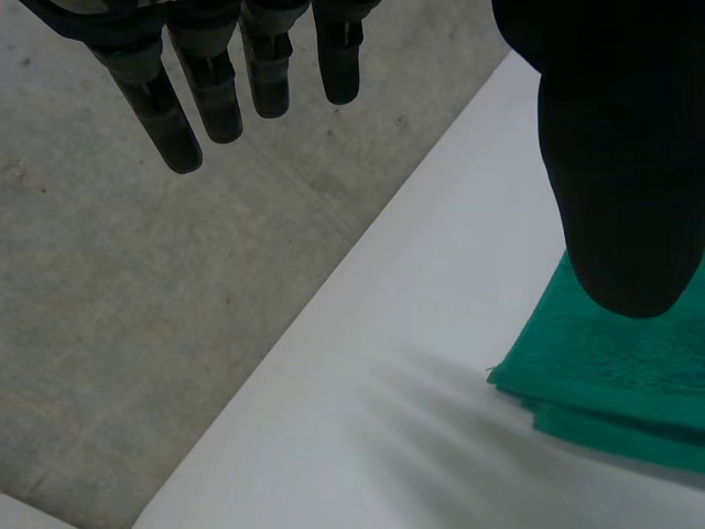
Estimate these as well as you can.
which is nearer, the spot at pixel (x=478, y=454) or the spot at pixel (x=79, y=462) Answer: The spot at pixel (x=478, y=454).
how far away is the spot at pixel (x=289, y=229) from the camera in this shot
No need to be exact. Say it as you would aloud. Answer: Sixty-nine centimetres.
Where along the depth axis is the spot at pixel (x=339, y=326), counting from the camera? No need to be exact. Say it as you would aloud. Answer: Fifty-four centimetres.
